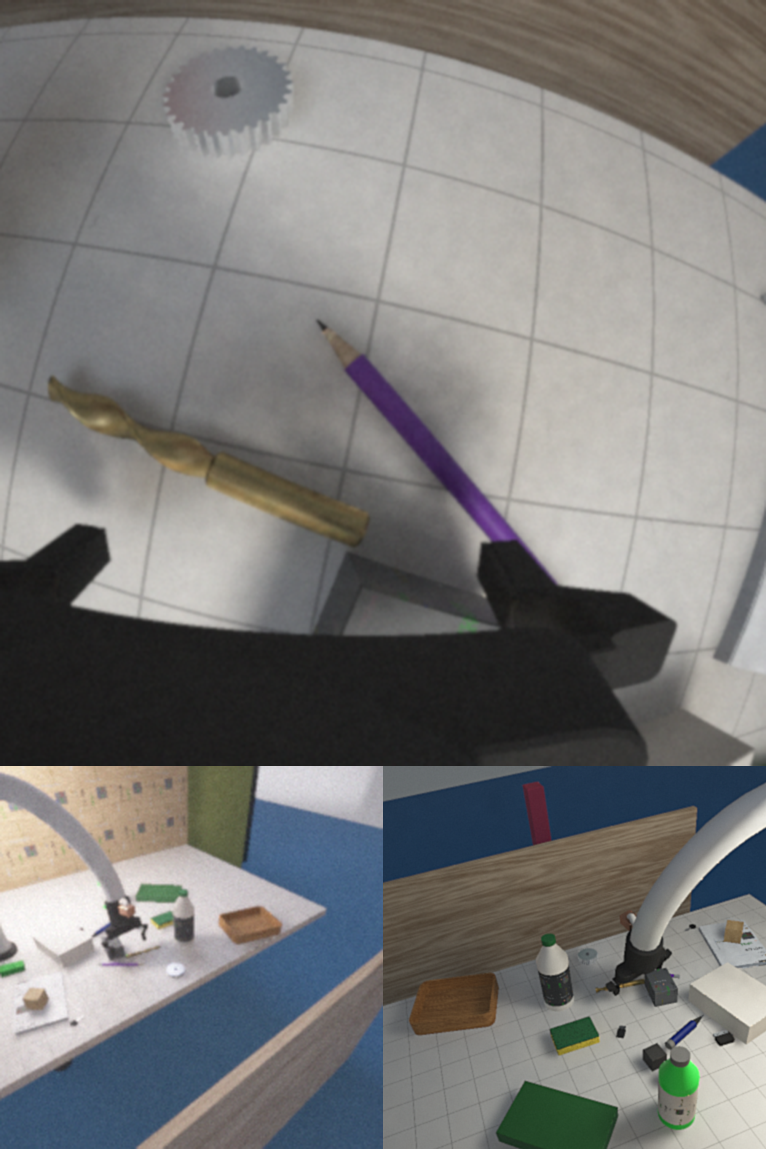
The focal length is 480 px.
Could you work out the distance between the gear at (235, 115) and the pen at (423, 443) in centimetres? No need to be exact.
14
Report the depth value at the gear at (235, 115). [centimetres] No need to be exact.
15
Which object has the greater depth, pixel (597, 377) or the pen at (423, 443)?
pixel (597, 377)
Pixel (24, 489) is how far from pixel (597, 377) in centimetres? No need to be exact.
22
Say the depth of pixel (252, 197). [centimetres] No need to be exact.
17
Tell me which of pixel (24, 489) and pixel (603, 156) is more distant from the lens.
pixel (603, 156)
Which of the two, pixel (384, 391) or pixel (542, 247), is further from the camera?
pixel (542, 247)
